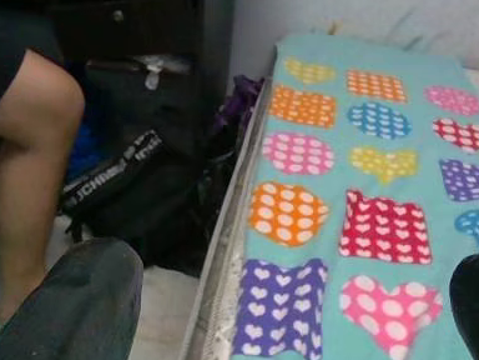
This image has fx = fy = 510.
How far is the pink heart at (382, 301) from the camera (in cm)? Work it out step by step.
True size ≈ 10.3 cm
Edge pixels: (352, 278), (419, 329)
Size in the image = √((419 - 352)² + (329 - 278)²) = 84 px
Distance = focal length · true size / size in the image = 510 · 10.3 / 84 = 62.5 cm
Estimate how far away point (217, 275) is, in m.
0.64
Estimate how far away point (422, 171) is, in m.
0.88
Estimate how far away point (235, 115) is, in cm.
121.5
